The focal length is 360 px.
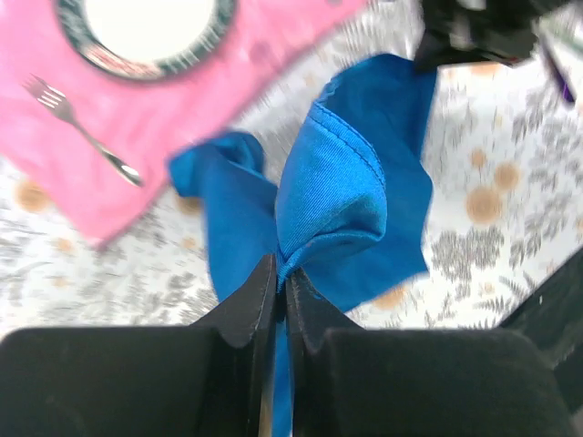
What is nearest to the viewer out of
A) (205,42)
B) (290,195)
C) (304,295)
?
(304,295)

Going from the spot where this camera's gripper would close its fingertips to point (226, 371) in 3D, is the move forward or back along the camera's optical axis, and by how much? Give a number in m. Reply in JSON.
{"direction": "back", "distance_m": 0.109}

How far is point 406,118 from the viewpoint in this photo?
355mm

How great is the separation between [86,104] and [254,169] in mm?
204

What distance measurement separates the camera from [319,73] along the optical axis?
404 mm

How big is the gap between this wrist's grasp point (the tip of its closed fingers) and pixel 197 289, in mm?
272

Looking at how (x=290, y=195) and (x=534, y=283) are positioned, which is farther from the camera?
(x=534, y=283)

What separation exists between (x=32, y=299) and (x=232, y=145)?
0.285 m

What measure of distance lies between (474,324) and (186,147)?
37.5 cm

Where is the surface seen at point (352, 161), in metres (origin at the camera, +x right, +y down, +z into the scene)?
(0.026, -0.023, 0.136)

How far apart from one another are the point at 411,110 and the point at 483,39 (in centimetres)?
13.5

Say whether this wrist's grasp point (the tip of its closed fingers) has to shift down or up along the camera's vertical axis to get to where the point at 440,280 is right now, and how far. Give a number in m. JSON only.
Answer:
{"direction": "down", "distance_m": 0.048}

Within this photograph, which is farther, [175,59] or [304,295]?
[175,59]

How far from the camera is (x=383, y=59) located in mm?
324

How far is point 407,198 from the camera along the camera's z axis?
36.9 centimetres

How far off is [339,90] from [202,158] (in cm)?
15.0

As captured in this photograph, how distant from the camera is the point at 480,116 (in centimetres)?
40.3

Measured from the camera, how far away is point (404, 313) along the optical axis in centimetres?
39.7

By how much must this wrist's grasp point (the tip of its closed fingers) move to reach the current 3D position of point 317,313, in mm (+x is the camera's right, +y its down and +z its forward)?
(9, 4, -64)

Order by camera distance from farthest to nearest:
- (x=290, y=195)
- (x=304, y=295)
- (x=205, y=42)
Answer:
(x=205, y=42) > (x=290, y=195) > (x=304, y=295)

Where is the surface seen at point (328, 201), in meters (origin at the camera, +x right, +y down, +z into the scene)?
(0.016, -0.007, 0.133)

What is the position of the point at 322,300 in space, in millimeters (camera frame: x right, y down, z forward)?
(10, 21, 95)

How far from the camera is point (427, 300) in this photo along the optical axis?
0.398 metres

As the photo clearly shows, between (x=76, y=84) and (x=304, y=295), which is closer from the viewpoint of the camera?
(x=304, y=295)

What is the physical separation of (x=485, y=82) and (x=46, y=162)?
19.75 inches

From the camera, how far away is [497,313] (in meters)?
0.398

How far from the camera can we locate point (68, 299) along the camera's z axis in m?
0.397
